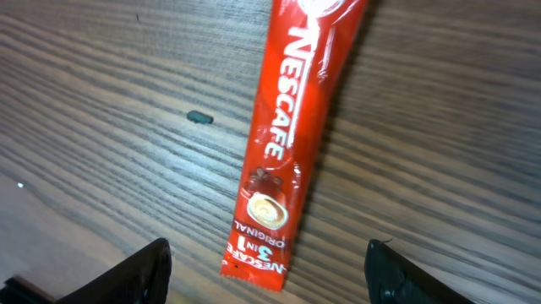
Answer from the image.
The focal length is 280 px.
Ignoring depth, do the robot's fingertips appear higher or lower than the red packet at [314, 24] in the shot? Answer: lower
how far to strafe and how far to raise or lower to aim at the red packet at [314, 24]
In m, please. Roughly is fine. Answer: right: 0.01 m and up: 0.07 m
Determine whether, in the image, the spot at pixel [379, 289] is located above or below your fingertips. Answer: below
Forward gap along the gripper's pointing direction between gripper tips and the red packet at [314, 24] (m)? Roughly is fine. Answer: approx. 0.02 m
